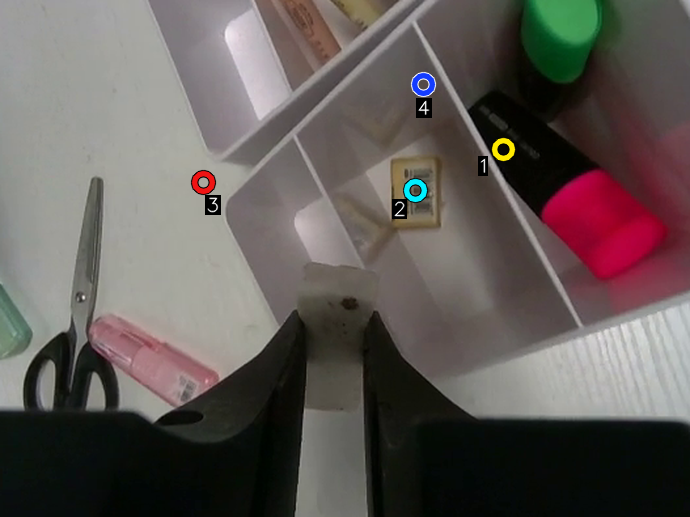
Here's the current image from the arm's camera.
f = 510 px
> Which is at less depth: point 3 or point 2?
point 2
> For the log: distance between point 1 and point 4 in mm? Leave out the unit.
49
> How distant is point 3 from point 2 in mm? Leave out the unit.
122
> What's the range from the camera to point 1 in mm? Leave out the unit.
207
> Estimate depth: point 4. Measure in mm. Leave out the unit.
180
